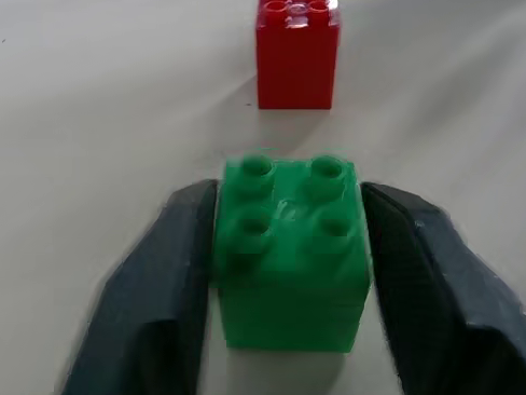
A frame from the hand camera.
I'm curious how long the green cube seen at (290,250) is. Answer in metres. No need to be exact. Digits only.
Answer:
0.04
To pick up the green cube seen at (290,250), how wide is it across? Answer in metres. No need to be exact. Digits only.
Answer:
0.03
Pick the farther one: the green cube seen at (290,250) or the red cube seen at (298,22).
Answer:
red cube
